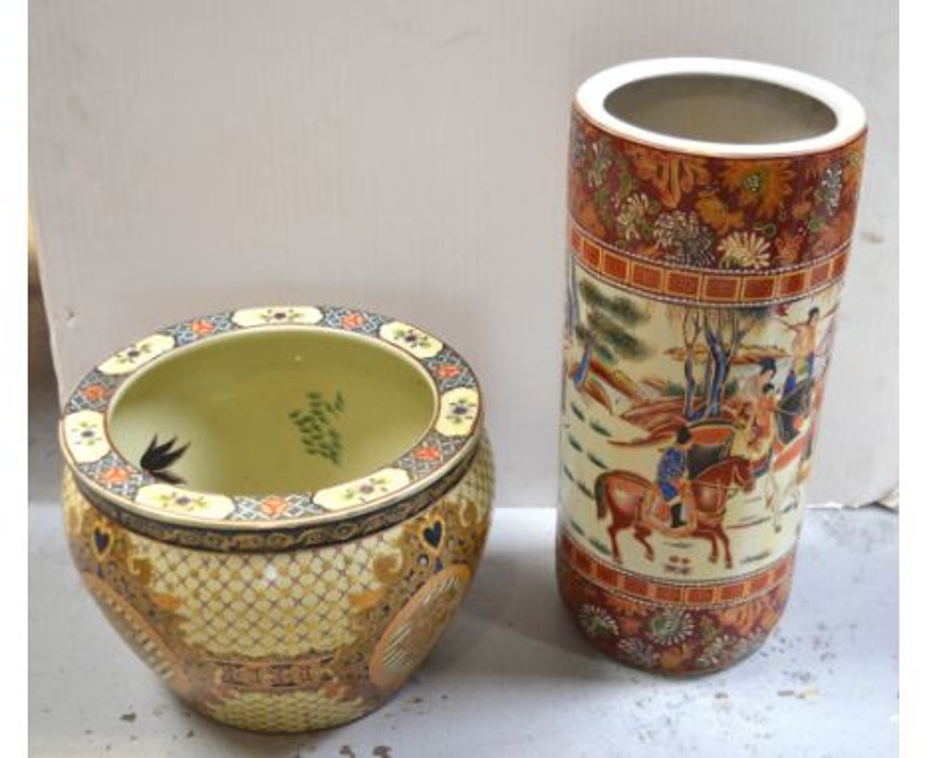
will need to grip the porcelain umbrella stand, how wide is it Answer: Around 0.19 metres.
Work out how long the porcelain umbrella stand is. Answer: Around 0.45 metres.
I need the width of the ceramic fish bowl. Answer: Around 0.31 metres.
